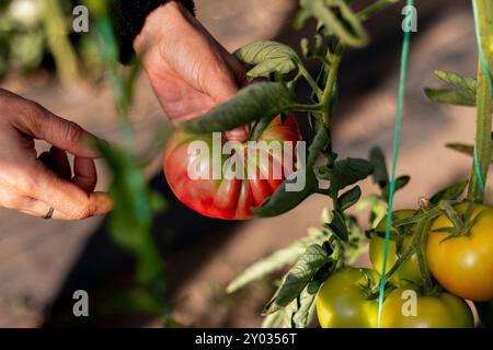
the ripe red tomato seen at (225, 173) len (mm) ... 118
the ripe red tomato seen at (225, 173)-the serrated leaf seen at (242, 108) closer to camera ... serrated leaf
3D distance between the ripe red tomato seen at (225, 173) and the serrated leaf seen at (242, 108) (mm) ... 254
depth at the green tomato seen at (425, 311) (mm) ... 789
